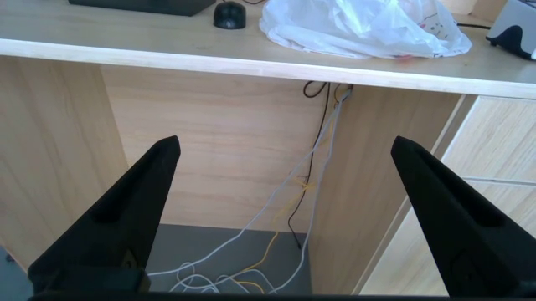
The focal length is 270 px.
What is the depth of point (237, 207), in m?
1.125
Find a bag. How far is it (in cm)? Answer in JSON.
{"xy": [360, 24], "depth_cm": 28.4}
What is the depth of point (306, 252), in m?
1.122
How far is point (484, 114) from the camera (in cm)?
34.1
